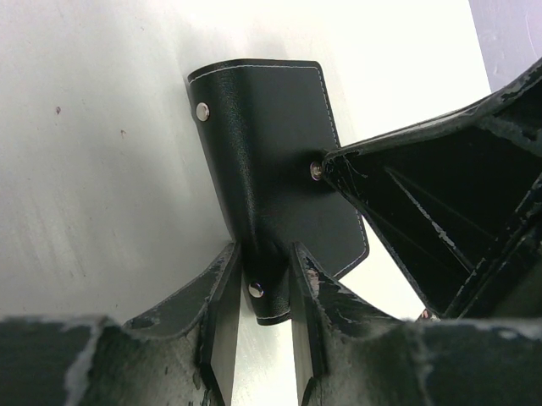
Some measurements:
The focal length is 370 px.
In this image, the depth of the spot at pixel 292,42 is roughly 7.8 in.
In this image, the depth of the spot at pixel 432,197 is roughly 4.5 in.
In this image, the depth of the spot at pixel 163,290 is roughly 5.2 in.
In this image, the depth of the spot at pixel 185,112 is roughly 5.8 in.
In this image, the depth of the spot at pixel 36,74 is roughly 4.4 in.
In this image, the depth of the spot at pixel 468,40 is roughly 15.9 in.
